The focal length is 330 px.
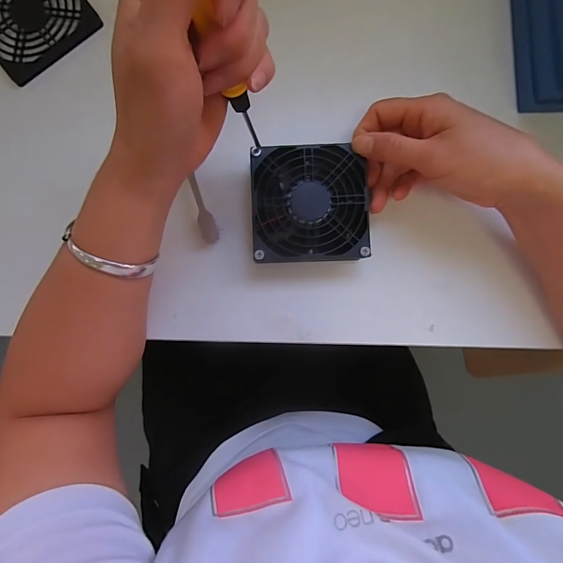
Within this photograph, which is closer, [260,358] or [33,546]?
[33,546]

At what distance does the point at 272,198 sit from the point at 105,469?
23.2 centimetres

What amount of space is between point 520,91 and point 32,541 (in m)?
0.47

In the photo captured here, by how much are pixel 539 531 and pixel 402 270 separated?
0.605ft

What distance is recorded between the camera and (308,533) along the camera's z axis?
0.22m

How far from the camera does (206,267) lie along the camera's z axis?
10.96 inches

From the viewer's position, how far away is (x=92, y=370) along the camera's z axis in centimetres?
22.3

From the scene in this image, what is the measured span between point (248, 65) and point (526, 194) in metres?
0.20

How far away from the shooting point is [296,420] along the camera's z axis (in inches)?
16.86

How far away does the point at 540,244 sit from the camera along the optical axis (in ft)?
0.86

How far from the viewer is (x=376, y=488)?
257 mm

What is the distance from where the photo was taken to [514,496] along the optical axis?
0.808 feet

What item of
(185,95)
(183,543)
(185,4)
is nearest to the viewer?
(185,4)

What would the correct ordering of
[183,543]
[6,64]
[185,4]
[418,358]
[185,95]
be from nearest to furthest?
1. [185,4]
2. [185,95]
3. [183,543]
4. [6,64]
5. [418,358]

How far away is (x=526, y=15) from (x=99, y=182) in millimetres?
374

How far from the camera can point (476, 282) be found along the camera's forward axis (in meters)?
0.30

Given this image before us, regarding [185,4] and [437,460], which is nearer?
[185,4]

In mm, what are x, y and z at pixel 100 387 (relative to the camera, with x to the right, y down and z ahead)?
(-132, 76, 233)

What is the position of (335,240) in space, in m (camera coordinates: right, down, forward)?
(0.042, -0.034, 0.267)

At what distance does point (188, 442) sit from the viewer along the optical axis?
45.9 centimetres

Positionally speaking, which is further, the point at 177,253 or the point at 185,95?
the point at 177,253

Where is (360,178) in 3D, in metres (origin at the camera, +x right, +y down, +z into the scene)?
(0.061, -0.083, 0.267)

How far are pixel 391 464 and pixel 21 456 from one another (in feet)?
0.85
